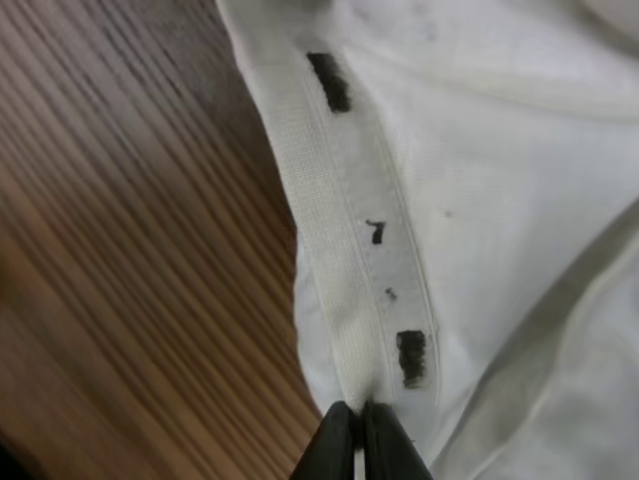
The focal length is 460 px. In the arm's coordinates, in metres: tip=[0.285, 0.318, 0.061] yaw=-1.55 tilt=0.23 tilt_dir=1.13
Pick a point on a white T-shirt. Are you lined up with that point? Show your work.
White T-shirt: pixel (578, 325)
Going straight down, the gripper lands at: (406, 306)
Offset right in the image ≈ 0.052 m
Offset up in the image ≈ -0.001 m
Image right, in the arm's axes = (cos(yaw), sin(yaw)) = (cos(-1.55), sin(-1.55)) = (0.021, -1.000)
Image up, in the arm's axes = (-sin(yaw), cos(yaw)) = (1.000, 0.021)
Move = offset right × image right + offset up × image up = 0.052 × (0.021, -1.000) + (-0.001) × (1.000, 0.021) = (0.000, -0.052) m
Goal = tip + move = (0.285, 0.318) + (0.000, -0.052) = (0.285, 0.266) m
Distance to move = √(0.000² + (-0.052)²) = 0.052 m
Lined up (within 0.02 m)? 0.052 ≥ 0.02, so no
